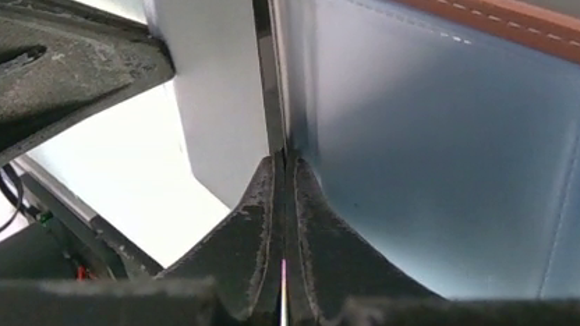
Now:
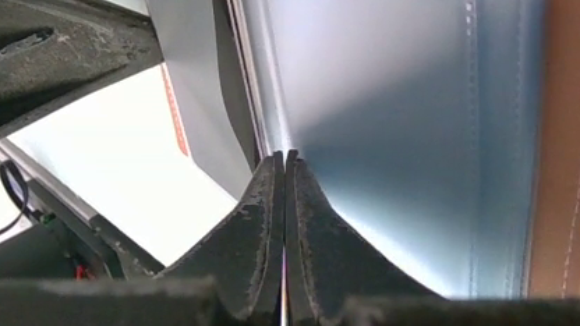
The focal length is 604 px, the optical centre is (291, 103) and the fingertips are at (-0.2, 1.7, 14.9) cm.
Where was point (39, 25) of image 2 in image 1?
[30, 43]
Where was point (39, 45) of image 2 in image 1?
[31, 65]
